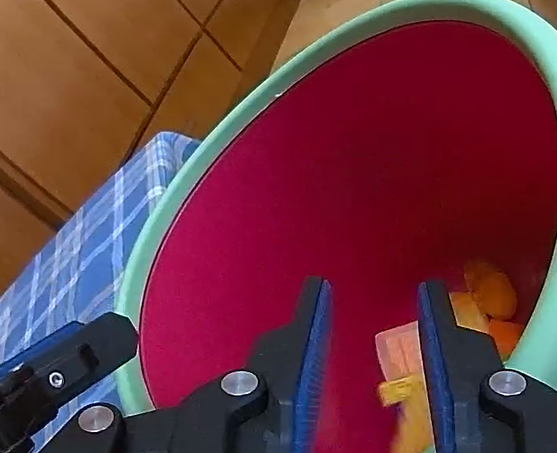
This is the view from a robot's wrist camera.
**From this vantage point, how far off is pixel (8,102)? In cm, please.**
92.3 centimetres

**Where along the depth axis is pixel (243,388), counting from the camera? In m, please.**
0.082 metres

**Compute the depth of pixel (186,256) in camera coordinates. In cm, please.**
28.5 centimetres

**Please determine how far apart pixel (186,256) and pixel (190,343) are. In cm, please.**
5.2 centimetres

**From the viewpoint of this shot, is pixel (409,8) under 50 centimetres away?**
yep

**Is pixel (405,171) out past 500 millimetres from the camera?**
nope

